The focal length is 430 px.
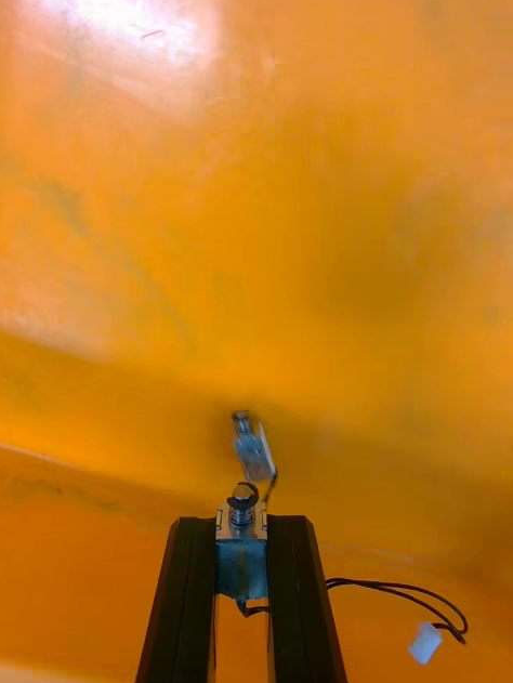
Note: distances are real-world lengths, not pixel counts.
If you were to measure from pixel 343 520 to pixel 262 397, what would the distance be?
0.072 meters

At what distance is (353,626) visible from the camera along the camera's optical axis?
161 millimetres

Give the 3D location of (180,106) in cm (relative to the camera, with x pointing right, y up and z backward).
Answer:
(-2.1, 6.3, -11.2)

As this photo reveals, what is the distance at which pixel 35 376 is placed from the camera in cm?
14.8

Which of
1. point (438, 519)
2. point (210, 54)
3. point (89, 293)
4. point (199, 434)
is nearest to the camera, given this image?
point (210, 54)

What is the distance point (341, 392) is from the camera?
15.5 cm

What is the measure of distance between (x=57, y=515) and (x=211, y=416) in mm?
65

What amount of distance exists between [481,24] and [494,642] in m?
0.221

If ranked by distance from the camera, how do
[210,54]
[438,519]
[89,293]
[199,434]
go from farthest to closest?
1. [438,519]
2. [199,434]
3. [89,293]
4. [210,54]

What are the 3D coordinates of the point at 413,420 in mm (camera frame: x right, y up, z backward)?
(59, -30, -161)

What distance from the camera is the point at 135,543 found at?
0.154 meters

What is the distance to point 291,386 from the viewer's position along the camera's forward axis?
153 millimetres

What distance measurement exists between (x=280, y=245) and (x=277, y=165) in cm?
2.3

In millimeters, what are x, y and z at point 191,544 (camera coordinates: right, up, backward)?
(-15, -46, -96)

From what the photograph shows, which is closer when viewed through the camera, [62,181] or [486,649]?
[62,181]

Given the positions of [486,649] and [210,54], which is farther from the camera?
[486,649]

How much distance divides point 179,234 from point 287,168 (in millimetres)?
37

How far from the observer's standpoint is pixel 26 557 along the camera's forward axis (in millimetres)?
135

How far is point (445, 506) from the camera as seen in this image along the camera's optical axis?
0.596 ft

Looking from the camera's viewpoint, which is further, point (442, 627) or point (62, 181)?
point (442, 627)

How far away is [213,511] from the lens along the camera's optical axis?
176 millimetres

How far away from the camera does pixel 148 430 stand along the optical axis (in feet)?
0.525

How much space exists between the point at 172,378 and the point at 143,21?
0.105 m
